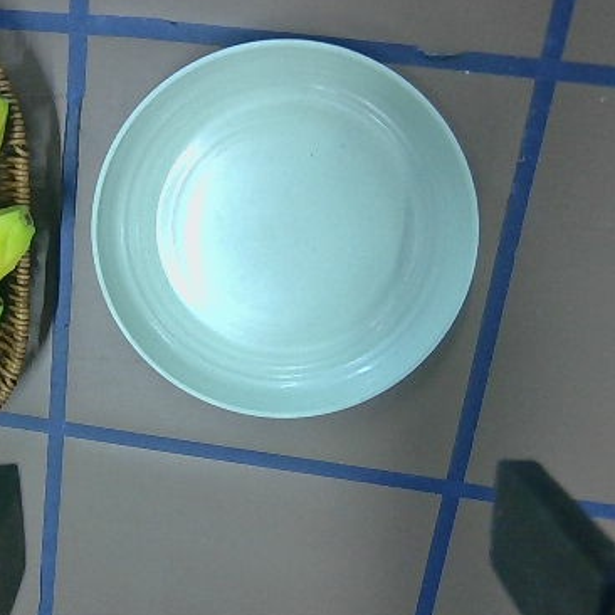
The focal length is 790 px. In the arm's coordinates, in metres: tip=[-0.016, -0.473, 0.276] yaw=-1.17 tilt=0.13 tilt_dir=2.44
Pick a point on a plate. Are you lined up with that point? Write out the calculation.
Plate: pixel (284, 222)
Spot straight below the gripper: (289, 228)
Error right in the picture ≈ -0.002 m
Error up in the picture ≈ 0.003 m
Picture right, in the arm's axes = (cos(yaw), sin(yaw)) = (cos(-1.17), sin(-1.17)) = (0.390, -0.921)
Picture up, in the arm's axes = (-sin(yaw), cos(yaw)) = (0.921, 0.390)
Move = error right × picture right + error up × picture up = -0.002 × (0.390, -0.921) + 0.003 × (0.921, 0.390) = (0.002, 0.003) m
New position = tip + move = (-0.016, -0.473) + (0.002, 0.003) = (-0.014, -0.470) m
Distance to move = √(0.002² + 0.003²) = 0.004 m
Lined up (within 0.02 m)? 0.004 < 0.02, so yes
